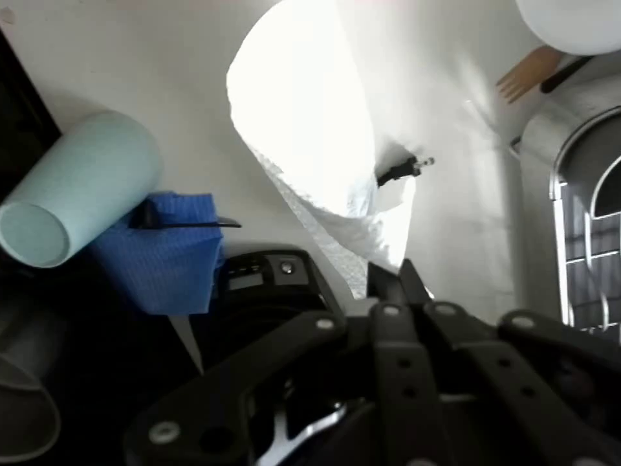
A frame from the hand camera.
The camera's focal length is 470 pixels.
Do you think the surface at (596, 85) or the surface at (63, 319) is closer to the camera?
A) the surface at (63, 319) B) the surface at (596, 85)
B
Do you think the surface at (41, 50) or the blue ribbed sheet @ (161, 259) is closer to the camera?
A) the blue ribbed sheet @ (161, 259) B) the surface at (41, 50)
B
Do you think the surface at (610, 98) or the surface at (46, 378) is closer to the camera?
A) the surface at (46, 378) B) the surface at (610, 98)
B
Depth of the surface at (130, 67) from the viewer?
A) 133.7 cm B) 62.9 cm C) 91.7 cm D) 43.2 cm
D
